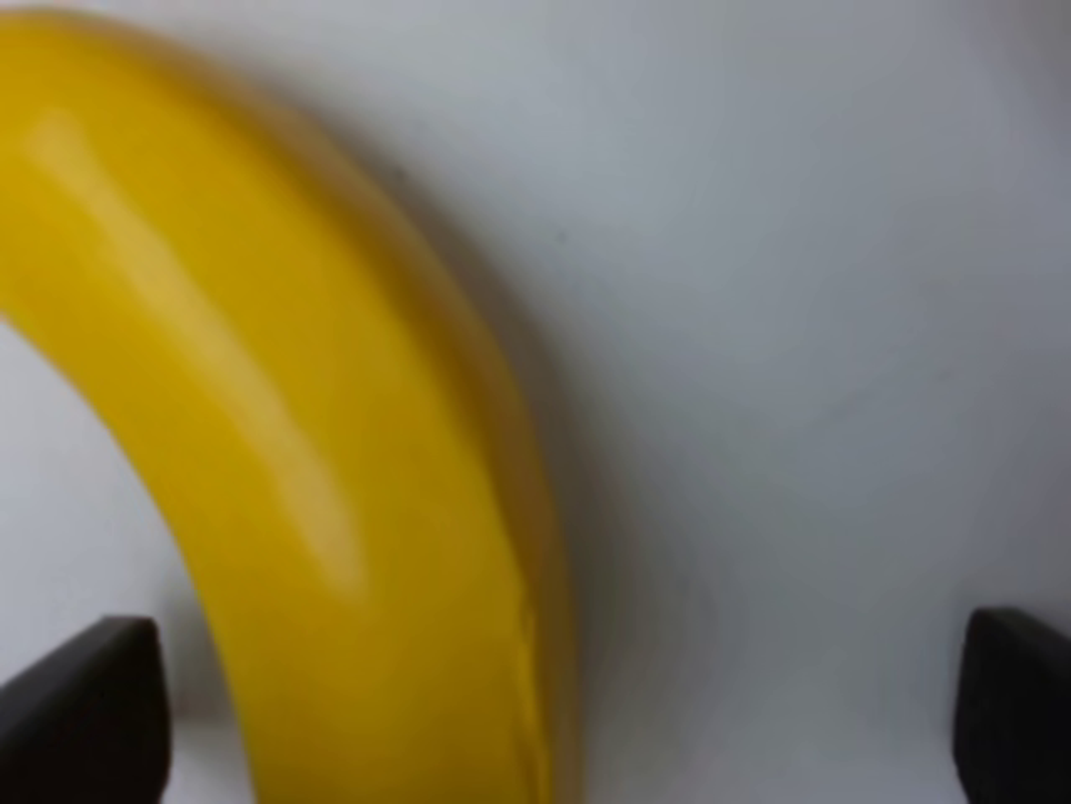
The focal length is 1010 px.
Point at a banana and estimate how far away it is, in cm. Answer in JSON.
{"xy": [313, 409], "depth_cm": 9.1}
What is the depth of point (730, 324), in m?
0.120
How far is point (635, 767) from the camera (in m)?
0.131
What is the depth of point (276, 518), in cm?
9.2
